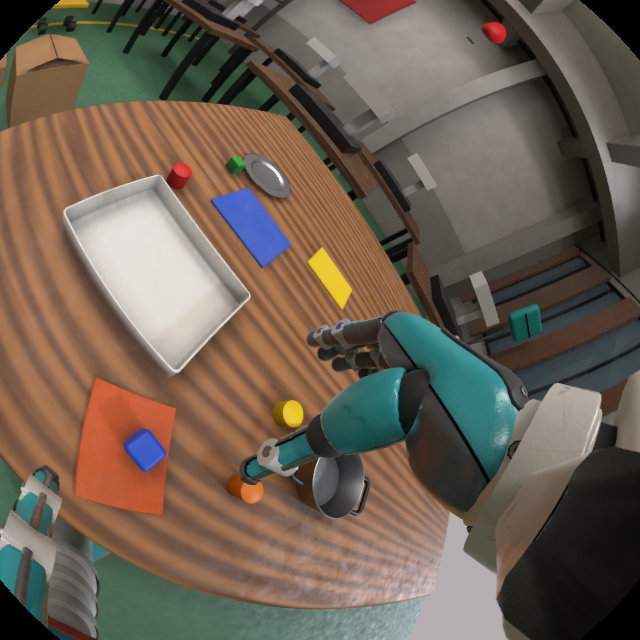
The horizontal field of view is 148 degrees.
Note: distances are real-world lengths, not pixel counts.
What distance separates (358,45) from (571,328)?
5.358 m

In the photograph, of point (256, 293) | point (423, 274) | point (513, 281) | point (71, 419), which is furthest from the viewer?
point (513, 281)

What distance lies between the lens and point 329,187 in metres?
0.822

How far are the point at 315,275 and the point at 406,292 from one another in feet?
2.208

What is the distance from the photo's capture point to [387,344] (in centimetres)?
7.4

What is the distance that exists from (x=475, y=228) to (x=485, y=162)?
1.224 m

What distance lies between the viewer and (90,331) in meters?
0.185

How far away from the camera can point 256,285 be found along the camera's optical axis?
40.3 cm

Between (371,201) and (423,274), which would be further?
(371,201)

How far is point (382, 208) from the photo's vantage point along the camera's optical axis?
13.128ft

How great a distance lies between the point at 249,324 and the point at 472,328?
3884 millimetres

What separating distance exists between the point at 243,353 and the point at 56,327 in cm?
25.3

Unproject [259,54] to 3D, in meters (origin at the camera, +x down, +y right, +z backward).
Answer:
(-5.038, -1.148, -2.653)

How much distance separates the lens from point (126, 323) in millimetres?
207

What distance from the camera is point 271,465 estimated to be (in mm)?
71

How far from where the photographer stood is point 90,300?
192 mm

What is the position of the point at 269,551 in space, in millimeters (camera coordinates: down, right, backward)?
(325, -71, -236)

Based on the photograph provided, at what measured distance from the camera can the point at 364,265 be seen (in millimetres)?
795

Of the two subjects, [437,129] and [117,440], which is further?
[437,129]

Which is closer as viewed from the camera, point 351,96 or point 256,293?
point 256,293

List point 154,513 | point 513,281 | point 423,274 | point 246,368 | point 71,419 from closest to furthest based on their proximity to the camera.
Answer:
1. point 71,419
2. point 154,513
3. point 246,368
4. point 423,274
5. point 513,281

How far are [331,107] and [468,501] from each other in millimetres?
3195

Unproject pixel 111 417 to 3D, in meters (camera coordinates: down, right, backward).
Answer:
(0.098, -0.209, -0.174)
